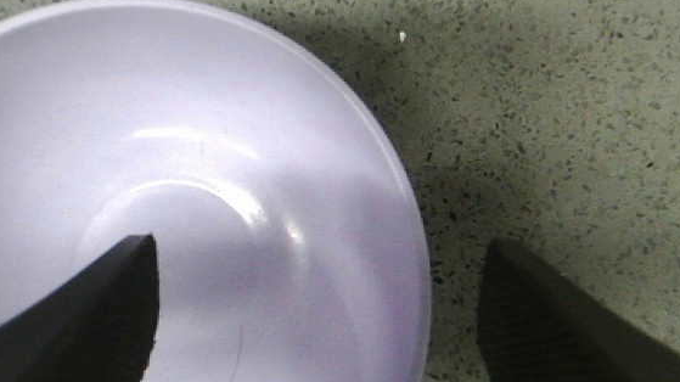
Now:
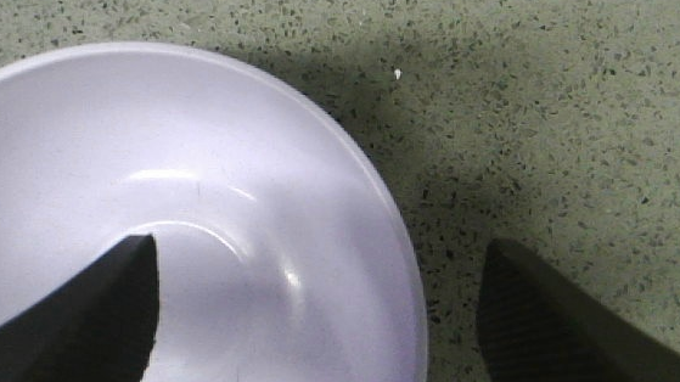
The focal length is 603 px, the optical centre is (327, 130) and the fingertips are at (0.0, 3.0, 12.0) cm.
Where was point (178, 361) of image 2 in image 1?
[182, 319]
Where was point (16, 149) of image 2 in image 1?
[18, 104]
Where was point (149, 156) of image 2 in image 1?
[152, 114]
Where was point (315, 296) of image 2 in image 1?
[319, 256]
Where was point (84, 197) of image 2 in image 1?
[86, 156]
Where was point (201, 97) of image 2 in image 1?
[205, 55]
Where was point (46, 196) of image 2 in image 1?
[48, 154]
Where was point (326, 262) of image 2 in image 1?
[330, 222]
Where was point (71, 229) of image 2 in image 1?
[73, 188]
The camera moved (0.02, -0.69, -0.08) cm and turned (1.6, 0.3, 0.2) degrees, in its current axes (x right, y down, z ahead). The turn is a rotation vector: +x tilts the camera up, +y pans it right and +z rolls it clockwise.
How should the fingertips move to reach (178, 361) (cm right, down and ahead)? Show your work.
In image 1: (182, 319)
Lens distortion: small
Corrected for the turn = (182, 319) rotated by (-1.6, -0.3, -0.2) degrees = (178, 338)
Shift in y = 338 - 361 = -23 px
Pixels from centre = 338 - 130 = 208 px
Depth = (focal length × move down - pixels from centre × move ahead) / shift = (603 × (-0.69) - 208 × (-0.08)) / (-23) = (-416.07 - (-16.64)) / (-23) = -399.43 / (-23) = 17.4 cm
Right of the camera = (x - centre x) × depth / focal length = (178 - 327) × 17.4 / 603 = -4.3 cm
Down from the camera = (y - centre y) × depth / focal length = (361 - 130) × 17.4 / 603 = 6.7 cm
Offset = (right, down, depth) - fingertips = (-4.3, 6.7, 17.4) - (0.0, 3.0, 12.0) = (-4.3, 3.7, 5.4) cm
Between the fingers? no
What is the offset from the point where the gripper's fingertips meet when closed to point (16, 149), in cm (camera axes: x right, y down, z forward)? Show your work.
In image 1: (18, 104)
Lens distortion: small
Corrected for the turn = (18, 104) rotated by (-1.6, -0.3, -0.2) degrees = (14, 122)
Shift in y = 122 - 149 = -27 px
Pixels from centre = 122 - 130 = -8 px
Depth = (focal length × move down - pixels from centre × move ahead) / shift = (603 × (-0.69) - (-8) × (-0.08)) / (-27) = (-416.07 - 0.64) / (-27) = -416.71 / (-27) = 15.4 cm
Right of the camera = (x - centre x) × depth / focal length = (16 - 327) × 15.4 / 603 = -7.9 cm
Down from the camera = (y - centre y) × depth / focal length = (149 - 130) × 15.4 / 603 = 0.5 cm
Offset = (right, down, depth) - fingertips = (-7.9, 0.5, 15.4) - (0.0, 3.0, 12.0) = (-7.9, -2.5, 3.4) cm
Between the fingers? no
